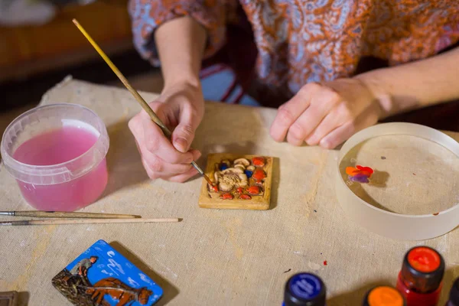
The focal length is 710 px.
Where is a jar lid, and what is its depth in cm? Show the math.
Location: (423, 269)
Opposite edges: (421, 246), (424, 292)
Size in pixels = √((424 − 421)² + (292 − 246)²) = 46 px
Physical size ≈ 3.2 cm
Depth = focal length × physical size / size in pixels = 710 × 3.2 / 46 = 49.4 cm
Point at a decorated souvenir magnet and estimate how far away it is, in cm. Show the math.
Location: (237, 182)
Opposite edges: (201, 187), (271, 177)
Size in pixels = √((271 − 201)² + (187 − 177)²) = 71 px
Physical size ≈ 6.1 cm
Depth = focal length × physical size / size in pixels = 710 × 6.1 / 71 = 61.0 cm
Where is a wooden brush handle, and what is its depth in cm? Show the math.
Location: (71, 215)
Opposite edges: (13, 213), (140, 216)
Size in pixels = √((140 − 13)² + (216 − 213)²) = 127 px
Physical size ≈ 10.5 cm
Depth = focal length × physical size / size in pixels = 710 × 10.5 / 127 = 58.7 cm
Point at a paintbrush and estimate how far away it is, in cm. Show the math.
Location: (135, 92)
Opposite edges: (74, 19), (212, 184)
Size in pixels = √((212 − 74)² + (184 − 19)²) = 215 px
Physical size ≈ 17.9 cm
Depth = focal length × physical size / size in pixels = 710 × 17.9 / 215 = 59.1 cm
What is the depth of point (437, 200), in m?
0.578
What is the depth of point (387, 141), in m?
0.628
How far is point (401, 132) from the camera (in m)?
0.632
